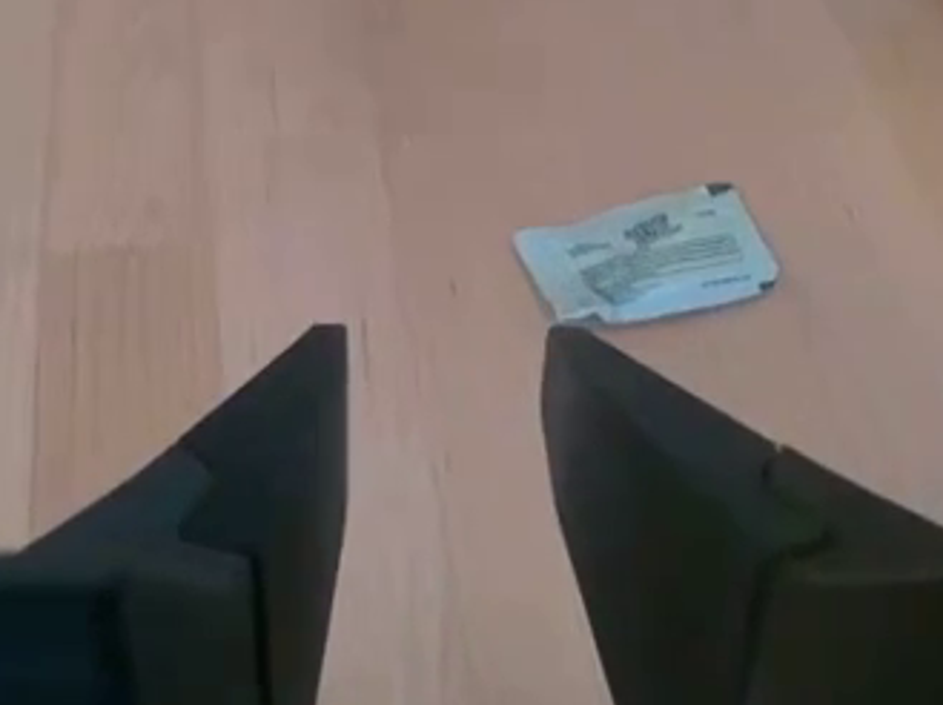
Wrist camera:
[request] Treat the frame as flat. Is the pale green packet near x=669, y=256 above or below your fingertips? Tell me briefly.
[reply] The pale green packet near x=669, y=256 appears above the fingertips in the frame.
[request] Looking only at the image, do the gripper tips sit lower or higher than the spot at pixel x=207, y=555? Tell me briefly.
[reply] In the image, the gripper tips appear higher than the spot at pixel x=207, y=555.
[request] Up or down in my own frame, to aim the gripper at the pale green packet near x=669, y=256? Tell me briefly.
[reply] Go down.
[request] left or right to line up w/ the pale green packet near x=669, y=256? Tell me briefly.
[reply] Looks like right.
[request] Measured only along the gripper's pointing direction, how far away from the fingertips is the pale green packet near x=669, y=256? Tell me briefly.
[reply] 12.1 centimeters ahead.
